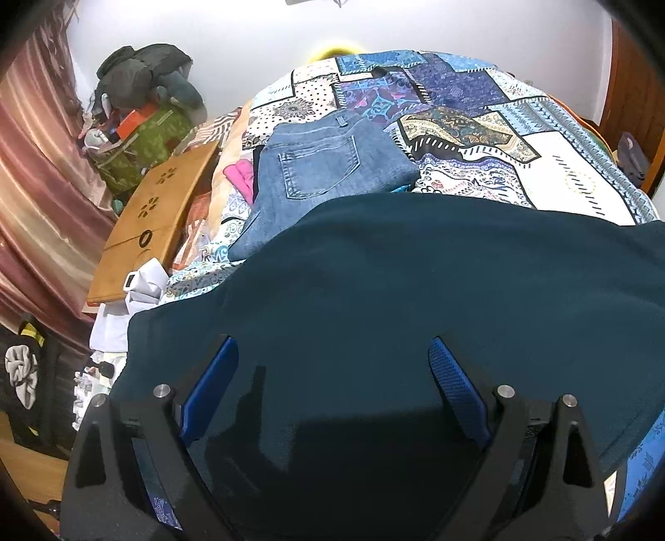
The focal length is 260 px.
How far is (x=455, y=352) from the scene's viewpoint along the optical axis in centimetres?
8.8

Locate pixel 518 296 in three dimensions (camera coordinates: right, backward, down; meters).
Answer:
(0.110, -0.122, 0.017)

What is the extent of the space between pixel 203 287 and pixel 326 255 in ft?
0.680

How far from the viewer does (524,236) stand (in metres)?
0.144

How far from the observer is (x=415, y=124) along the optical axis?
0.328 meters

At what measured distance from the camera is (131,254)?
442 millimetres

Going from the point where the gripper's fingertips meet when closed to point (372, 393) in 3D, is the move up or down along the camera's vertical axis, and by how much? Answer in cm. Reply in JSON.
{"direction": "down", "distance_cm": 2.4}

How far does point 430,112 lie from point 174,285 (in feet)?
1.542

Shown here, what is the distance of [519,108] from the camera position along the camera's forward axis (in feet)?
1.144

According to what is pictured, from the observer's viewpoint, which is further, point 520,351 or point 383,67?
point 383,67

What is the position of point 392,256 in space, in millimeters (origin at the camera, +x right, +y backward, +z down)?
(38, -161, -7)

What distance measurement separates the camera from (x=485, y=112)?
385mm

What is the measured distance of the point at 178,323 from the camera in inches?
8.81

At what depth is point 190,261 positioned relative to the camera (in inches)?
17.60

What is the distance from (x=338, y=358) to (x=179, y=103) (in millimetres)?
1695

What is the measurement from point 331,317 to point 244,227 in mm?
230

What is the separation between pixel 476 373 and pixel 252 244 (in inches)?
10.97

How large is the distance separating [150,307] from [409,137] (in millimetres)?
495

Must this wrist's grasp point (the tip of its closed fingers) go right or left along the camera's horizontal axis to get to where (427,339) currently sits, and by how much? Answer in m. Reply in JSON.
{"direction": "right", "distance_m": 0.049}

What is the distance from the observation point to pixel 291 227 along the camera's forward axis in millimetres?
210

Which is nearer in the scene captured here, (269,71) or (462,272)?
(462,272)

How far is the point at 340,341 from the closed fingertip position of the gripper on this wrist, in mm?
7

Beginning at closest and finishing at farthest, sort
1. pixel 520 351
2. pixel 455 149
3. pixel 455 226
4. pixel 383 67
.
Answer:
1. pixel 520 351
2. pixel 455 226
3. pixel 455 149
4. pixel 383 67

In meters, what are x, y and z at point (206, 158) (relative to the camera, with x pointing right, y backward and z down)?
(-0.344, -0.585, -0.295)

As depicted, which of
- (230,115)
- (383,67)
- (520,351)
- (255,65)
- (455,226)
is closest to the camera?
(520,351)

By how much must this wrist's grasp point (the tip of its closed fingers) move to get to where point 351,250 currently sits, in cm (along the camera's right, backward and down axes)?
(1.2, -4.2, -4.7)

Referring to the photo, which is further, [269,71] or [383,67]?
[269,71]
